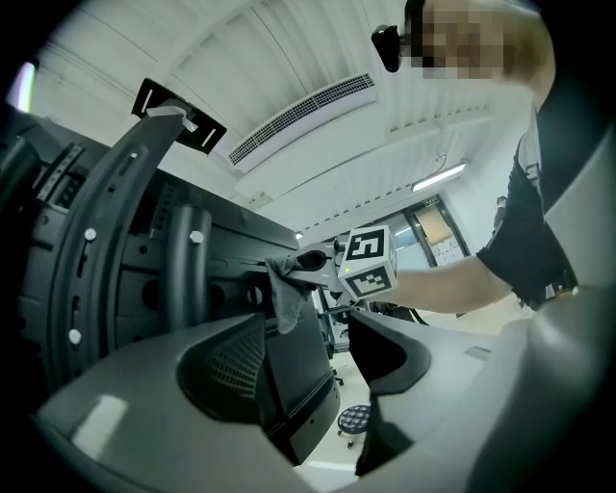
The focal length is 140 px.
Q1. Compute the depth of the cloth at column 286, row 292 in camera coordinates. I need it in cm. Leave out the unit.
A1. 24.9

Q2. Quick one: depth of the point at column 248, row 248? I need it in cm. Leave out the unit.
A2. 36.1

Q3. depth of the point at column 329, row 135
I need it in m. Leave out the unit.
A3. 1.138

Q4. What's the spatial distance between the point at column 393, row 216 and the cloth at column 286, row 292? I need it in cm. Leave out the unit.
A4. 387.3

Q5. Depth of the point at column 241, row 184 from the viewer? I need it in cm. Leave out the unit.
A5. 141.3

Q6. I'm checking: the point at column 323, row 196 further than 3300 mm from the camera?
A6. No.

